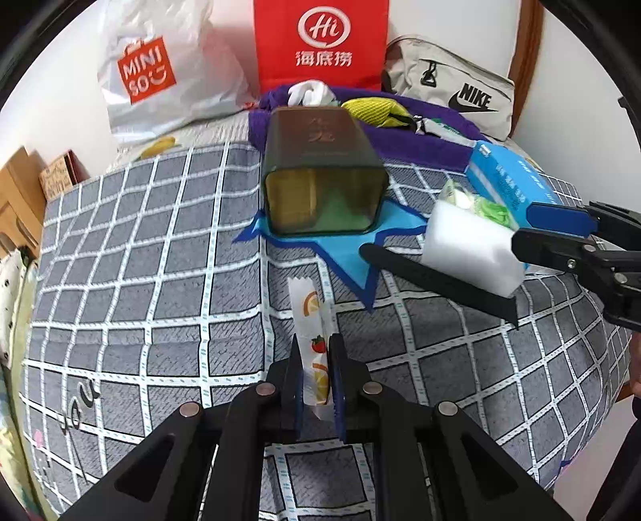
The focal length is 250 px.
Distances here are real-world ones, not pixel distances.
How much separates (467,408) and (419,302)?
78mm

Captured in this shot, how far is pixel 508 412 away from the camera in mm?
110

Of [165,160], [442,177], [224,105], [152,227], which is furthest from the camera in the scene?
[224,105]

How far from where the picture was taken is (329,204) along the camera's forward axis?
0.159 meters

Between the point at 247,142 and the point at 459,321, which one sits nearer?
the point at 459,321

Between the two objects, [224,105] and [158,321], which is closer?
[158,321]

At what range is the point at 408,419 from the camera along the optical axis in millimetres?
60

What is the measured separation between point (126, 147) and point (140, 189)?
0.220 m

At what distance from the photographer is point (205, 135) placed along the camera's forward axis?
287mm

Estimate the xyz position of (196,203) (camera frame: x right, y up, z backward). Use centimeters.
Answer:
(-10.8, 6.7, -19.6)

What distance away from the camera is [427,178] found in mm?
237

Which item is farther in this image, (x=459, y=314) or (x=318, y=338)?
(x=459, y=314)

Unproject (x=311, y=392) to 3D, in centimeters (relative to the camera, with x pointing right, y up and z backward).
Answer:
(-0.2, -4.7, -9.4)

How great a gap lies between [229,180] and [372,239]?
0.143 meters

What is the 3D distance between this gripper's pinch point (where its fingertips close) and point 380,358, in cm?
3.9

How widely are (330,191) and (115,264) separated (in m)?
0.188

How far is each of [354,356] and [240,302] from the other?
2.96 inches

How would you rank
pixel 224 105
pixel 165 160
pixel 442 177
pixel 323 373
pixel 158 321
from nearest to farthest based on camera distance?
1. pixel 323 373
2. pixel 158 321
3. pixel 165 160
4. pixel 442 177
5. pixel 224 105

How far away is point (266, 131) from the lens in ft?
0.678

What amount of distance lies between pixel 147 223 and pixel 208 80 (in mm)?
251

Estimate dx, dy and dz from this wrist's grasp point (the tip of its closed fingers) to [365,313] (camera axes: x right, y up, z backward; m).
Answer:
(0.030, 0.014, -0.017)

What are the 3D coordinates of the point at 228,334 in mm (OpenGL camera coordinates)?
(-51, -33, -135)

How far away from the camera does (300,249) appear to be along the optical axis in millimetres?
176

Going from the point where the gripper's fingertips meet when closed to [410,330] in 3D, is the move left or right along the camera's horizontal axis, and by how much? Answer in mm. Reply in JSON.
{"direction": "right", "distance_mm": 58}

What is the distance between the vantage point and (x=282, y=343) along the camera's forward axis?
0.437ft

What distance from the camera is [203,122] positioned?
1.038 feet

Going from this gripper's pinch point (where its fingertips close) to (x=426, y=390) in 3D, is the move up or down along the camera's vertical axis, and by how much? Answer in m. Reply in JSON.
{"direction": "down", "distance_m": 0.030}
